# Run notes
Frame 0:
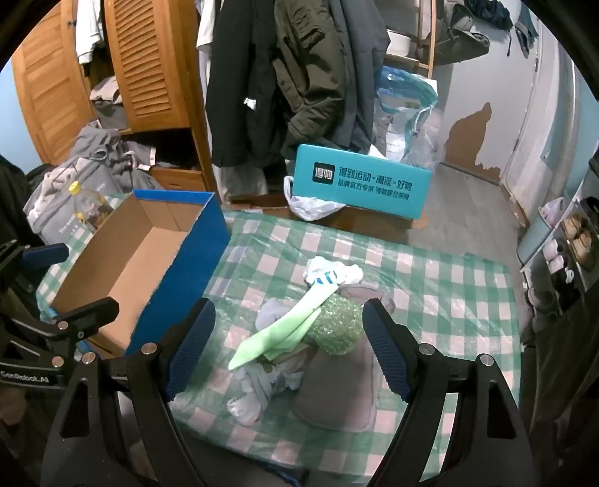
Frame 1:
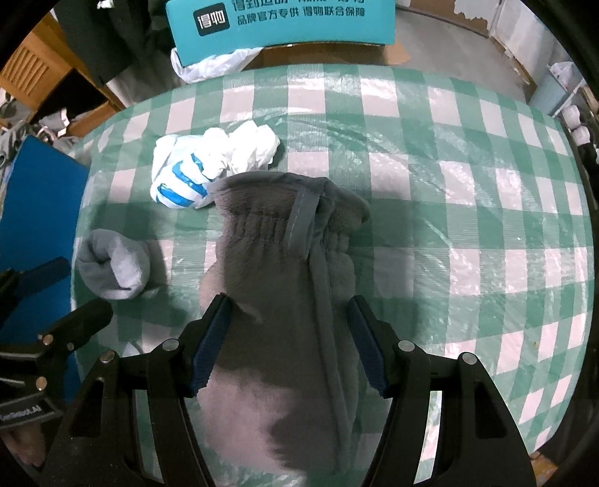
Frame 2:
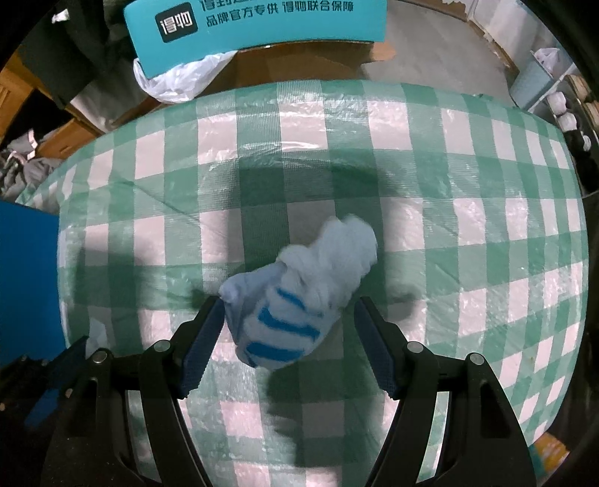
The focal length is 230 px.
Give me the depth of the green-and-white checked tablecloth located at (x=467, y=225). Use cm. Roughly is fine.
13
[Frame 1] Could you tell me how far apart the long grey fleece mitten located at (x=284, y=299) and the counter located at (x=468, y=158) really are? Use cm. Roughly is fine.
18
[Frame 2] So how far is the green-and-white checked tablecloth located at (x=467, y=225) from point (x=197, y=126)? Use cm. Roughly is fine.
21
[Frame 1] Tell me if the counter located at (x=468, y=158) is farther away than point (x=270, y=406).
Yep.
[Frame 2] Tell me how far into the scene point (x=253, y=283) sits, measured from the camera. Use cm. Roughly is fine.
12
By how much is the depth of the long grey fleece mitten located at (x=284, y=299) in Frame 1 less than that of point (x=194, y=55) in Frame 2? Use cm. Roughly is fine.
11
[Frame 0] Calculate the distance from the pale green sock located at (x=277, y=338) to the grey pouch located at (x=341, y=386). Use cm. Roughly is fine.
11
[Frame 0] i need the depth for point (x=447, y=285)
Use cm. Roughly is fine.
35
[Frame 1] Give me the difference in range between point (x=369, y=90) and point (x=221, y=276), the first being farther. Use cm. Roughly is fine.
3
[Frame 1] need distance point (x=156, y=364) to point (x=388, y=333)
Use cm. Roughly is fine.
9
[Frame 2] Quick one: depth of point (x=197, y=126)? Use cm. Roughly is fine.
14
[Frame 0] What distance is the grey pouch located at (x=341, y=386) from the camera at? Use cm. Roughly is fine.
25
